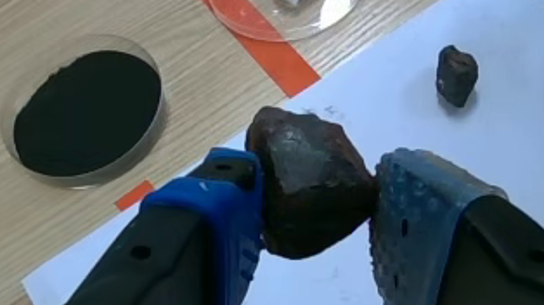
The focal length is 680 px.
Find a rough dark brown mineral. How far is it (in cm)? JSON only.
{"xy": [321, 191], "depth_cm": 14.4}
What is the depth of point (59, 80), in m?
0.378
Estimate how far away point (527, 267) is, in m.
0.100
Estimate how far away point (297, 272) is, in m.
0.306
